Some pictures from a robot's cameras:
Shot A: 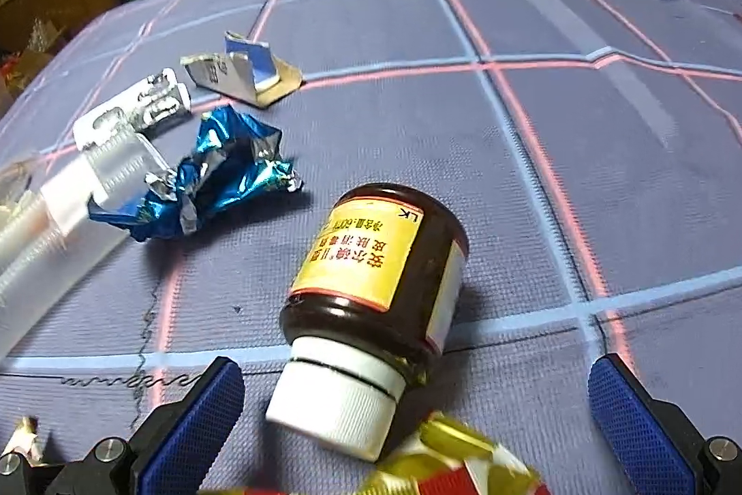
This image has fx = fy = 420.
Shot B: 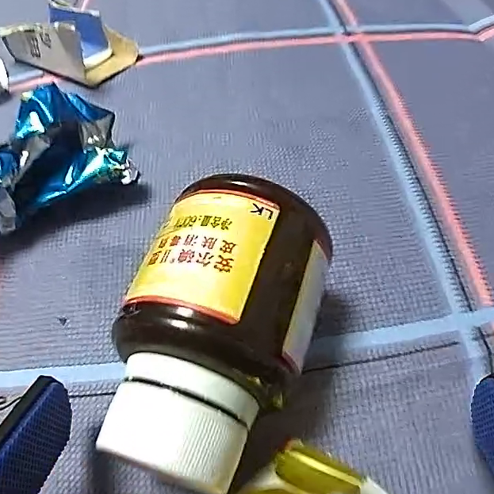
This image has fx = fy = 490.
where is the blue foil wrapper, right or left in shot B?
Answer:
left
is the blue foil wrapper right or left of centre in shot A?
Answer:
left
